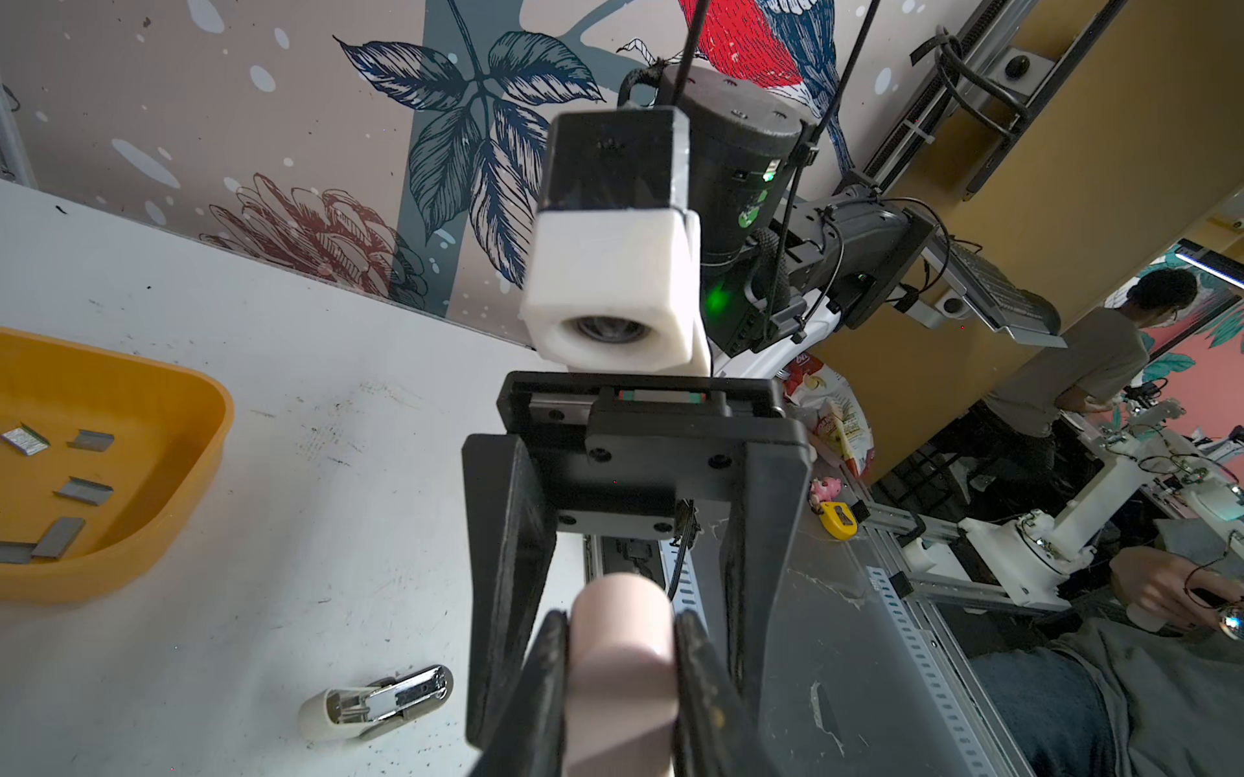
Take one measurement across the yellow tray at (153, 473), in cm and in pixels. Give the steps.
Physical size ≈ 16.8 cm
Edges: (116, 353), (116, 588)
Size in the image = 588 - 353 = 235 px
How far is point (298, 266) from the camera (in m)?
0.631
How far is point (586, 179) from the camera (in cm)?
8.1
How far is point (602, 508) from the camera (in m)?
0.175
